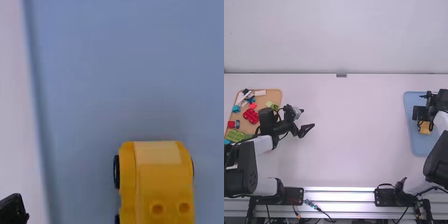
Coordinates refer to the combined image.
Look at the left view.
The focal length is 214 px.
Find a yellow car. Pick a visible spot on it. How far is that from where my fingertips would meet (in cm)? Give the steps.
Where the fingertips would meet: at (128, 204), depth ≈ 9.5 cm
Yellow car: at (162, 178), depth ≈ 13.0 cm
Ahead = object depth - fingertip depth = 13.0 - 9.5 = 3.5 cm
Right of the fingertips ≈ 2.1 cm
Down from the fingertips ≈ -0.3 cm
Total distance = √(ahead² + right² + down²) = √(3.5² + 2.1² + (-0.3)²) = 4.1 cm
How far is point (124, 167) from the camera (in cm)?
14.1
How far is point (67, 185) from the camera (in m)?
0.177
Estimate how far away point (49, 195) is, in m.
0.177
